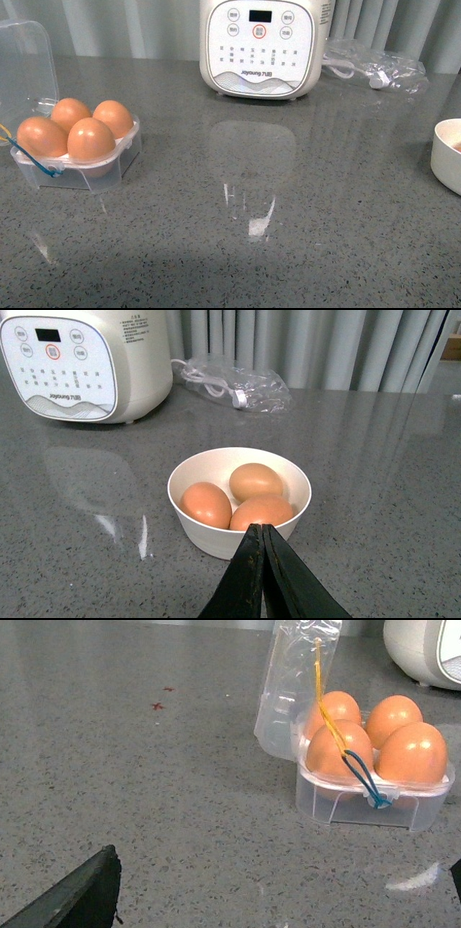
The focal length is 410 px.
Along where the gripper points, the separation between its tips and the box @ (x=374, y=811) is 0.136m.
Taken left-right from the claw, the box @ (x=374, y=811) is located 0.070m to the right.
